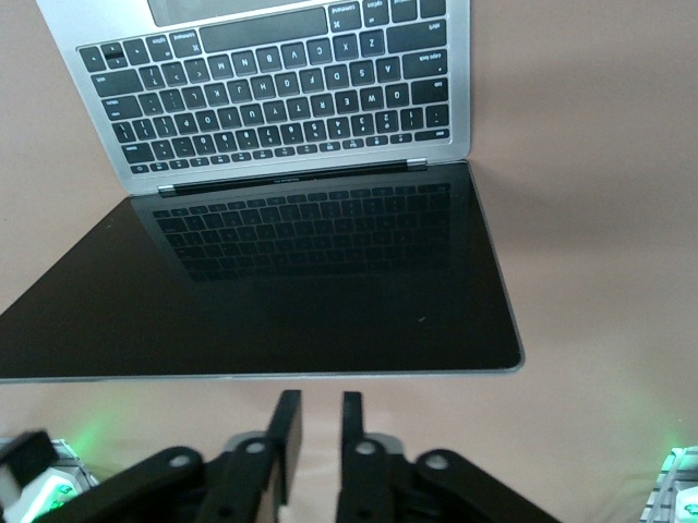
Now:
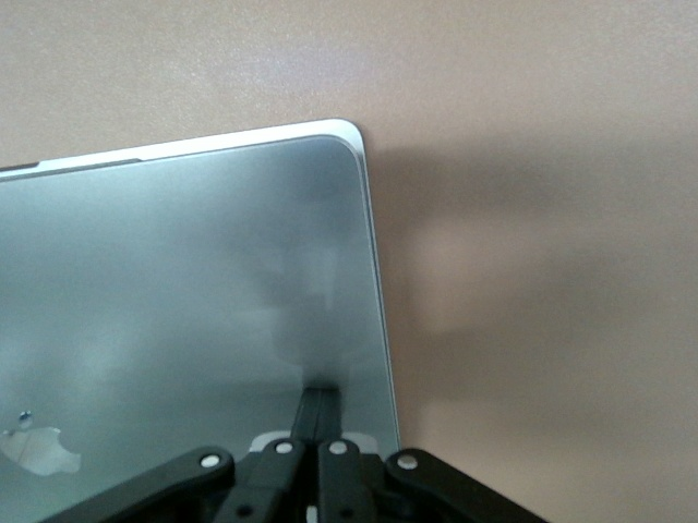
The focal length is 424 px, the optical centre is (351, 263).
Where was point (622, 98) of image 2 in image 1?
out of view
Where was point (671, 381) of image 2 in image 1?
[665, 20]
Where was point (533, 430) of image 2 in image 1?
[561, 66]
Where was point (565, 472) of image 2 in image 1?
[578, 102]
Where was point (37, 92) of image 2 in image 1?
out of view
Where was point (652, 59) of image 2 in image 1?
out of view
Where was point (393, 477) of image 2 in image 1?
on the gripper
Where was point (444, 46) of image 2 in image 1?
out of view
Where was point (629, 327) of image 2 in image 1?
out of view
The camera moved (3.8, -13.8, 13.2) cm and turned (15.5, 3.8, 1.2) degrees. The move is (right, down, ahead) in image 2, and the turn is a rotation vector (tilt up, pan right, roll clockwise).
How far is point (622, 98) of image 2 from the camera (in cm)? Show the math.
In image 1: out of view, so can't triangulate
Depth by eye ≈ 15.8 cm
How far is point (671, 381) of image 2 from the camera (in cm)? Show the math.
In image 1: (665, 20)
Lens distortion: small
Corrected for the turn = (665, 20) rotated by (-15.5, -3.8, -1.2) degrees = (591, 156)
Shift in y = 156 − 381 = -225 px
Pixels from centre = 156 − 263 = -107 px
Depth = (focal length × move down − pixels from centre × move ahead) ÷ shift = (424 × (-13.8) − (-107) × 13.2) ÷ (-225) = (-5851.2 − (-1412.4)) ÷ (-225) = -4438.8 ÷ (-225) = 19.7 cm
